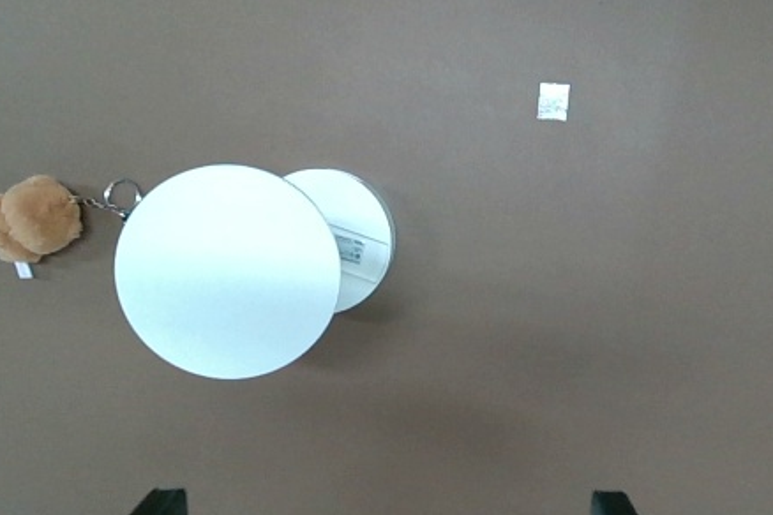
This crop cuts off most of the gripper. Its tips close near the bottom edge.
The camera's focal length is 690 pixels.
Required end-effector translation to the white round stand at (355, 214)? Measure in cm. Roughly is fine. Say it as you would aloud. left by five centimetres / up by six centimetres / forward by thirty-eight centimetres
